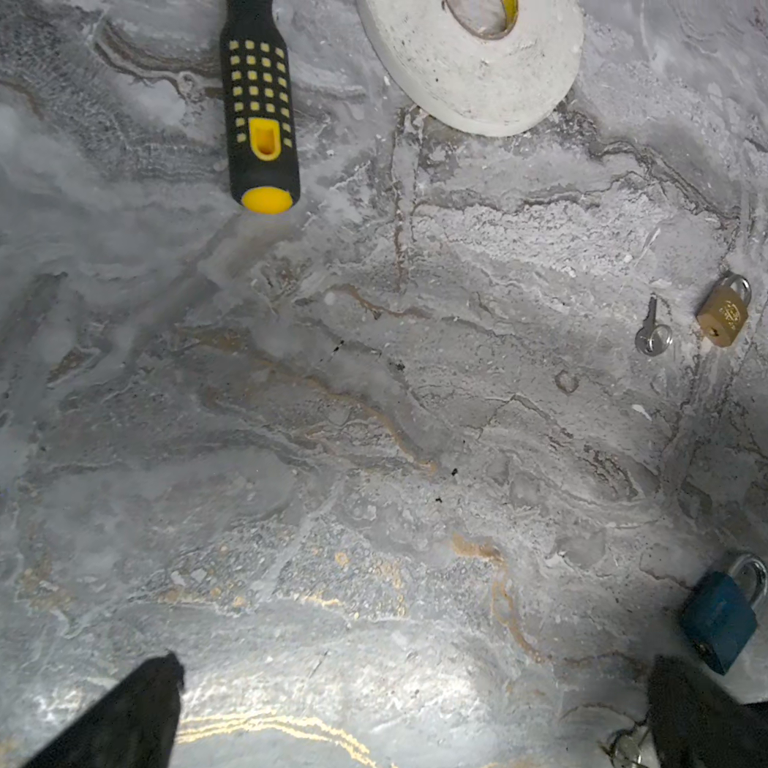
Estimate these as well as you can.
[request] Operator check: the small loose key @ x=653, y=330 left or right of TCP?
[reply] Right.
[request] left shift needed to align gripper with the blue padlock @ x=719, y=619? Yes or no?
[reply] No.
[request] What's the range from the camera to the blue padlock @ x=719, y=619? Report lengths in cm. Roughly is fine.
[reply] 26 centimetres.
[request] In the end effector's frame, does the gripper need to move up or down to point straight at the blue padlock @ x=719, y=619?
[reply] Down.
